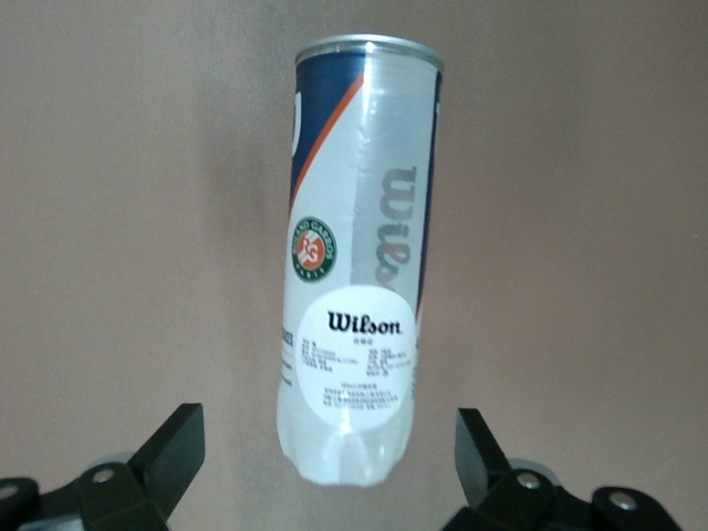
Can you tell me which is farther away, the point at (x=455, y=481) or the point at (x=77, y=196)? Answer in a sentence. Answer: Comparing the point at (x=455, y=481) with the point at (x=77, y=196), the object at greater depth is the point at (x=455, y=481).
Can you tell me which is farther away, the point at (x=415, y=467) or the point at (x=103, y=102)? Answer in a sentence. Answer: Comparing the point at (x=415, y=467) with the point at (x=103, y=102), the object at greater depth is the point at (x=415, y=467).
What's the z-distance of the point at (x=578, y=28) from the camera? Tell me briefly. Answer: The point at (x=578, y=28) is at a depth of 263 mm.
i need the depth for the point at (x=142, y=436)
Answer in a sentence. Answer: From the lens, the point at (x=142, y=436) is about 270 mm away.
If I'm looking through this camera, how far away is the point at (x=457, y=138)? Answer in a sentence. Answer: From the viewpoint of this photo, the point at (x=457, y=138) is 265 mm away.
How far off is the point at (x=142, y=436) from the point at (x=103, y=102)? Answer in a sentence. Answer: The distance of the point at (x=103, y=102) from the point at (x=142, y=436) is about 203 mm.
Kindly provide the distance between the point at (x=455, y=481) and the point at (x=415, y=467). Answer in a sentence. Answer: The distance from the point at (x=455, y=481) to the point at (x=415, y=467) is 31 mm.
